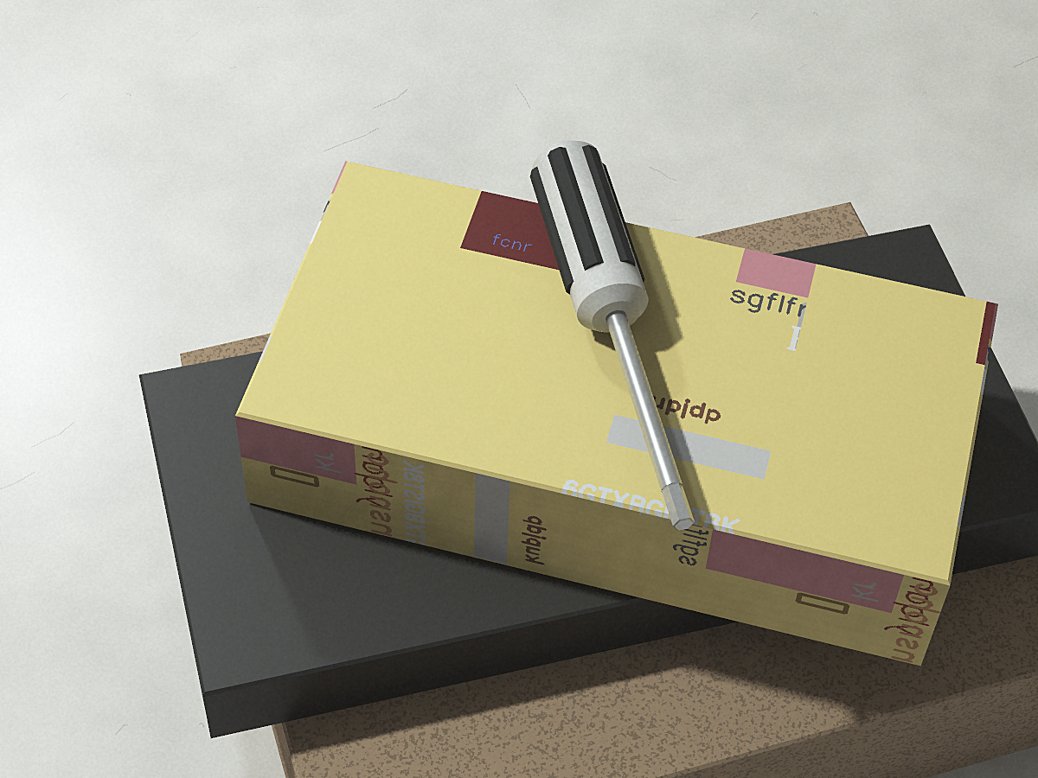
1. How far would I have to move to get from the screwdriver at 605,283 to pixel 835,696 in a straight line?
12.1 centimetres
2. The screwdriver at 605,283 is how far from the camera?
50.8 centimetres
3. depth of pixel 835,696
53.4 centimetres
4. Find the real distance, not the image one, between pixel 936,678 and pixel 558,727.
9.7 centimetres
